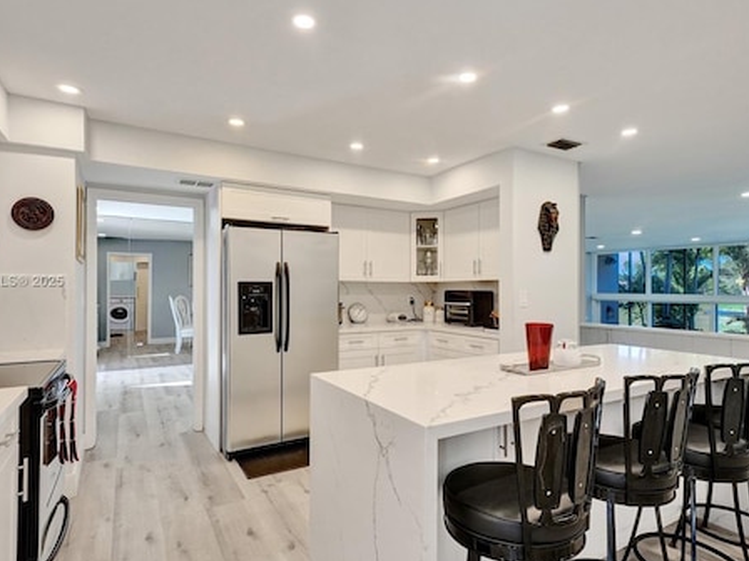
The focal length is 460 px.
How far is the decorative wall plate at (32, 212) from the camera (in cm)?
289.5
